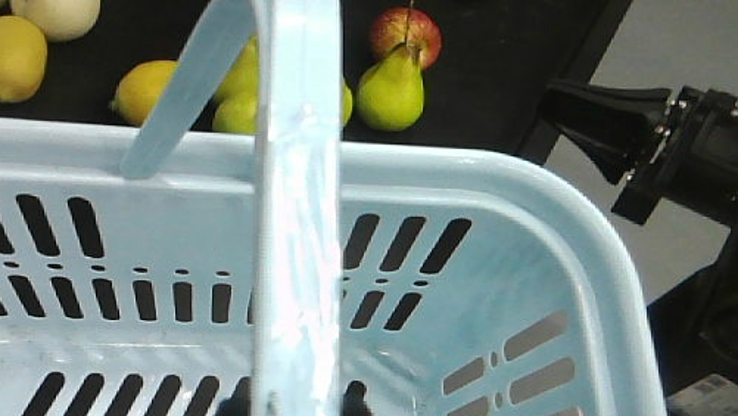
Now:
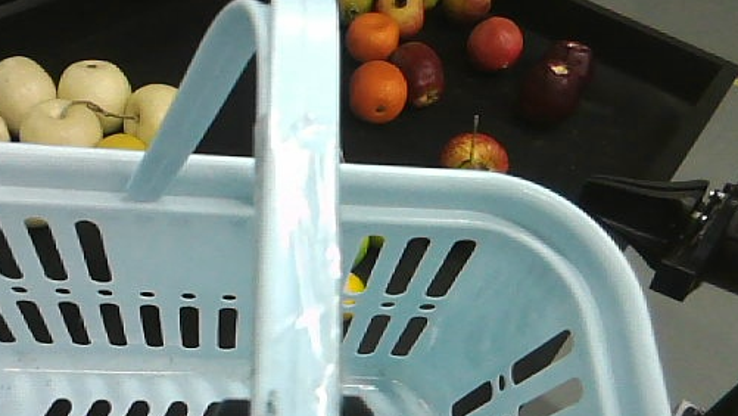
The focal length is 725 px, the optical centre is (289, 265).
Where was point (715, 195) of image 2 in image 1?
[676, 105]
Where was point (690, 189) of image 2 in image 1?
[653, 100]
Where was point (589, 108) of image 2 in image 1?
out of view
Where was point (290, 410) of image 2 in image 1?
moved
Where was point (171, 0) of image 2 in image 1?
out of view
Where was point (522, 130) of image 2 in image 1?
out of view
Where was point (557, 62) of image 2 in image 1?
out of view
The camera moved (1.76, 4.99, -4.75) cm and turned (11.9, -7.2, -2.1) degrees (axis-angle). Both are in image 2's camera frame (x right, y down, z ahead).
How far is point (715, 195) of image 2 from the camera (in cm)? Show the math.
Match in image 1: (676, 105)
Lens distortion: small
Corrected for the turn = (676, 105) rotated by (-11.9, 7.2, 2.1) degrees = (795, 268)
Disparity in x = 795 − 715 = 80 px
Pixels from centre = 795 − 289 = 506 px
Depth = (focal length × move right − pixels from centre × move ahead) / disparity = (725 × 1.76 − 506 × (-4.75)) / 80 = (1276 − (-2403.5)) / 80 = 3679.5 / 80 = 46.0 cm
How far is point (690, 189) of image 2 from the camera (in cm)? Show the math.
Match in image 1: (653, 100)
Lens distortion: small
Corrected for the turn = (653, 100) rotated by (-11.9, 7.2, 2.1) degrees = (768, 263)
Disparity in x = 768 − 690 = 78 px
Pixels from centre = 768 − 289 = 479 px
Depth = (focal length × move right − pixels from centre × move ahead) / disparity = (725 × 1.76 − 479 × (-4.75)) / 78 = (1276 − (-2275.25)) / 78 = 3551.25 / 78 = 45.5 cm
